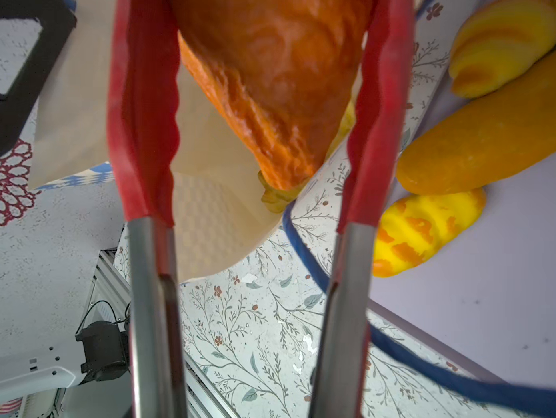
A scanner reads this picture one horizontal line at a time, beginning with the bottom line. Which of the croissant at column 503, row 42 or the ridged yellow roll at column 419, row 230 does it reach first?
the ridged yellow roll
Which side of the ridged yellow roll at column 419, row 230 is the long loaf at column 511, row 122 not on, left or right?
left
Turn this picture upside down. Is the ridged yellow roll at column 419, row 230 then on the left or right of the long loaf at column 511, row 122?
right
Should someone who says the croissant at column 503, row 42 appears left of the gripper in the wrist camera view be corrected?
yes
Suppose the picture is drawn on a screen starting at its top row. Which shows up first, the ridged yellow roll at column 419, row 230 or the long loaf at column 511, row 122?
the long loaf
